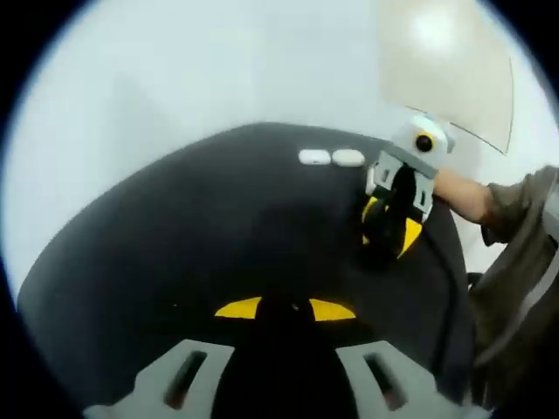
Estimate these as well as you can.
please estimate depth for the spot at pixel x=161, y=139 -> about 42.2 centimetres
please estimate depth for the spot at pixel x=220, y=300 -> about 12.9 centimetres
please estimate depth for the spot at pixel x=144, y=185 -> about 29.5 centimetres
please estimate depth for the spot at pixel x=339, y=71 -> about 48.4 centimetres
